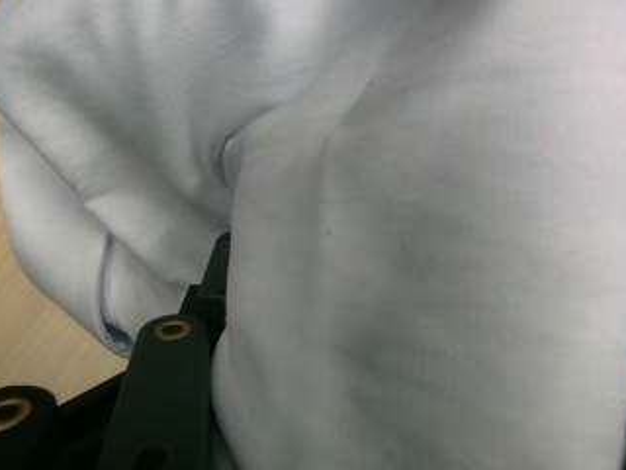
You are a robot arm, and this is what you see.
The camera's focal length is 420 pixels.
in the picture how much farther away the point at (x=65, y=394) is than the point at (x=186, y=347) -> Approx. 14 cm.
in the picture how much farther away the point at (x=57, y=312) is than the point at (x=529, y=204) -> Approx. 18 cm.
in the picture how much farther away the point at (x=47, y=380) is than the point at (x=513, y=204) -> Approx. 16 cm.
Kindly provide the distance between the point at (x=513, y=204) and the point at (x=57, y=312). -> Approx. 25 cm.
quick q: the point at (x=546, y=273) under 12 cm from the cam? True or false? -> True.
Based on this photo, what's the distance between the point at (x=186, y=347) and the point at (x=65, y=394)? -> Approx. 19 cm.
